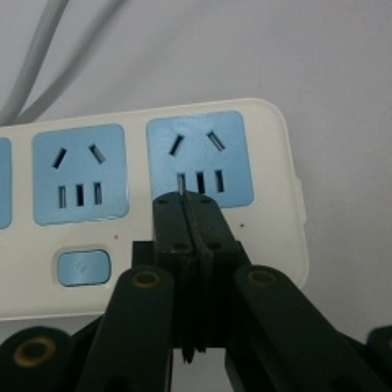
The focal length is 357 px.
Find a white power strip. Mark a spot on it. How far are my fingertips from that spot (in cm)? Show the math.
Where the fingertips would meet: at (182, 220), depth ≈ 11.4 cm
White power strip: at (66, 213), depth ≈ 12.4 cm
Forward = object depth - fingertip depth = 12.4 - 11.4 = 1.0 cm
Right of the fingertips ≈ -4.0 cm
Down from the fingertips ≈ -0.2 cm
Straight-line distance = √(forward² + right² + down²) = √(1.0² + (-4.0)² + (-0.2)²) = 4.1 cm
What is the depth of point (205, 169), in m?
0.12
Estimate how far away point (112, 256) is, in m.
0.12
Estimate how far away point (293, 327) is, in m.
0.06
